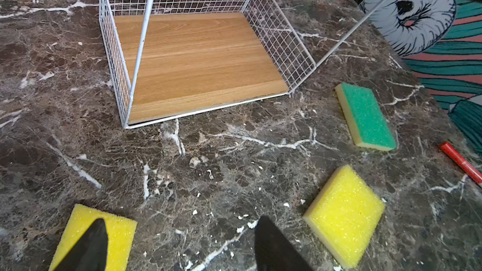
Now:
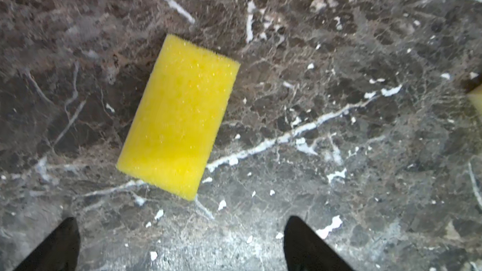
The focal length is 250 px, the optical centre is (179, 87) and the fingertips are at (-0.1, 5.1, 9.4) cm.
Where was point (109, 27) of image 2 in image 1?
[22, 202]
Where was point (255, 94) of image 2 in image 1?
[153, 246]
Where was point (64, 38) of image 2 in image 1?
out of view
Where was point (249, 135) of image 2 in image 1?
out of view
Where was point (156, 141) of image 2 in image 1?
out of view
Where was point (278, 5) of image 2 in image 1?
[166, 165]
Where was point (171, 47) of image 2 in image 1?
[78, 216]
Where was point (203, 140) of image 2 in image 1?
out of view
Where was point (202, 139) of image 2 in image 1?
out of view
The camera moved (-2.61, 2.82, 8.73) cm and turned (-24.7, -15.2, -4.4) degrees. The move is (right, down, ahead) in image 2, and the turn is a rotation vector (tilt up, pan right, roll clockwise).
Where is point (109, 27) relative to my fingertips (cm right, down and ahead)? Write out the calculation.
Match in image 1: (22, 202)
Lens distortion: small, but non-square pixels can throw off triangulation
Depth ≈ 23.6 cm
Right of the camera ≈ -6.6 cm
Down from the camera ≈ -5.3 cm
From the fingertips = (right, down, depth) - fingertips = (-6.6, -5.3, 23.6) - (-0.1, 5.1, 9.4) = (-6.5, -10.4, 14.2) cm
Would the fingertips close on that exact spot? no
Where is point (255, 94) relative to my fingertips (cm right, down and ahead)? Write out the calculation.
Match in image 1: (153, 246)
Lens distortion: small
Corrected for the turn = (153, 246) rotated by (24.7, 15.2, 4.4) degrees = (213, 121)
Disparity in x = 213 - 255 = -42 px
Pixels from centre = 213 - 179 = 34 px
Depth = (focal length * move right - pixels from centre * move ahead) / disparity = (250 * (-2.61) - 34 * 8.73) / (-42) = (-652.5 - 296.82) / (-42) = -949.32 / (-42) = 22.6 cm
Right of the camera = (x - centre x) * depth / focal length = (255 - 179) * 22.6 / 250 = 6.9 cm
Down from the camera = (y - centre y) * depth / focal length = (94 - 87) * 22.6 / 250 = 0.6 cm
From the fingertips = (right, down, depth) - fingertips = (6.9, 0.6, 22.6) - (-0.1, 5.1, 9.4) = (7.0, -4.5, 13.2) cm
Would the fingertips close on that exact spot? no
